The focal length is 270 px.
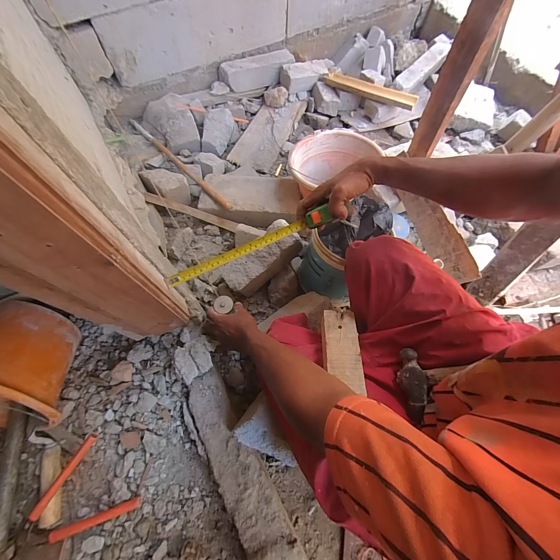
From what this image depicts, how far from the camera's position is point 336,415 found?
0.803ft

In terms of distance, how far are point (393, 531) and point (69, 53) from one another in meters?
1.147

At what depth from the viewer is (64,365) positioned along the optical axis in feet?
1.733

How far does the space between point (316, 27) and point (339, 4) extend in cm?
10.7

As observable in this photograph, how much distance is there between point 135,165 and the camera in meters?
0.861

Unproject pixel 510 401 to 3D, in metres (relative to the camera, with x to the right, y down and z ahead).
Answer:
(0.190, 0.100, 0.225)

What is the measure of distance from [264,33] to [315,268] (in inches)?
35.52

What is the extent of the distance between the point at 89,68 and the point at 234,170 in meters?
0.484

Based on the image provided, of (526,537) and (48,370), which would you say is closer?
(526,537)

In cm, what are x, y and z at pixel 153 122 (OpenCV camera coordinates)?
(-41.4, -51.7, 89.3)

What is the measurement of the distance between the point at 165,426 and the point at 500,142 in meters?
1.455

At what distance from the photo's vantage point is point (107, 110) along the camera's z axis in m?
0.891

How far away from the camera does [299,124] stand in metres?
1.000

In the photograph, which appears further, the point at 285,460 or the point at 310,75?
the point at 310,75

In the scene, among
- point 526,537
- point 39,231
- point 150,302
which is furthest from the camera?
point 150,302

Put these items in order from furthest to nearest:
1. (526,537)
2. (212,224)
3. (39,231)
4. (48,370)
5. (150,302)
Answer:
(212,224) → (48,370) → (150,302) → (39,231) → (526,537)

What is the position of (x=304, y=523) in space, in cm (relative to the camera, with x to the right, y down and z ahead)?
(4.8, 47.7, 53.4)

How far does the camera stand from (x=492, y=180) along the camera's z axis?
13.57 inches

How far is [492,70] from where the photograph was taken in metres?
1.039

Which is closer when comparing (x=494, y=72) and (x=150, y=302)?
(x=150, y=302)

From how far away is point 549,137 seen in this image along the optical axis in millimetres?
996

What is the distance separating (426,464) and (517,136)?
121.3 cm

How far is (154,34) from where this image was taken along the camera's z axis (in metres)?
0.799
